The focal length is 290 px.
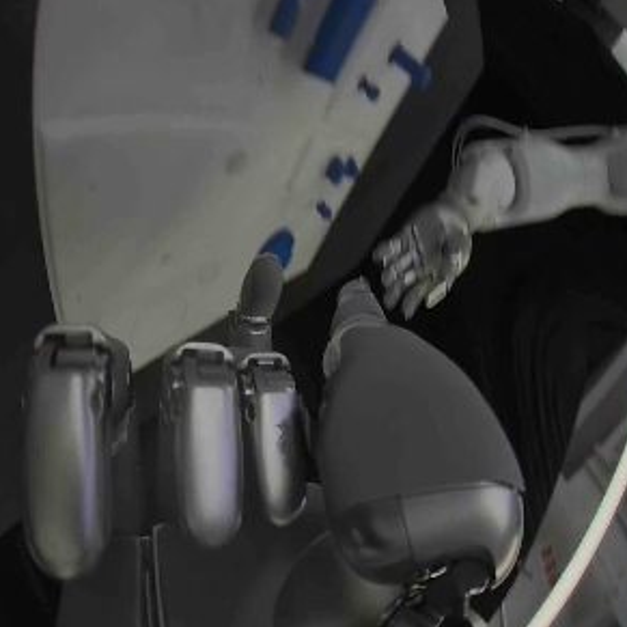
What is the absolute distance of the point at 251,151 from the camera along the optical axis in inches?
7.36

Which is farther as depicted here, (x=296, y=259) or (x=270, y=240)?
(x=296, y=259)

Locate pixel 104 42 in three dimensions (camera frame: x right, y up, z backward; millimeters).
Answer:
(-85, 91, -81)

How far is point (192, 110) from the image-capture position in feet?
0.469

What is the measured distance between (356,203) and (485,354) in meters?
0.809

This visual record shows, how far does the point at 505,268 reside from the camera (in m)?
1.017

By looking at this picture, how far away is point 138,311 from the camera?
0.698ft

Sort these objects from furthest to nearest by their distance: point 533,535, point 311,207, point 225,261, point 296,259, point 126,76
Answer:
point 533,535, point 296,259, point 311,207, point 225,261, point 126,76

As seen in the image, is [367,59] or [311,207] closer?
[367,59]

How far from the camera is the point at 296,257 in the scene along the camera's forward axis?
42.4cm

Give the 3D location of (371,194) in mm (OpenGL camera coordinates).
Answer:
(108, 176, -518)

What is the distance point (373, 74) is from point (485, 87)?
1.217 m

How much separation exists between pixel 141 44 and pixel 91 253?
9.0 cm

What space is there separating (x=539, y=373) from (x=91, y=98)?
4.573ft

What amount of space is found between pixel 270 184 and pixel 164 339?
0.529 ft

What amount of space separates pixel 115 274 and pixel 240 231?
12.9 cm

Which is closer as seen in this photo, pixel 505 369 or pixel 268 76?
pixel 268 76

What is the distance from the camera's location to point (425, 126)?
19.48 inches

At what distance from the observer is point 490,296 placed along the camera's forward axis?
39.60 inches

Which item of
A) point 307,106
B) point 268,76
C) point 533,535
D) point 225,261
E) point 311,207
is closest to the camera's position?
point 268,76

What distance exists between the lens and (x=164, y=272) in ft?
0.635

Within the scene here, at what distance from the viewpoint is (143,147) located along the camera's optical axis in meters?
0.120

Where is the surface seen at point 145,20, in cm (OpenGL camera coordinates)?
(-7.2, 10.3, -8.9)
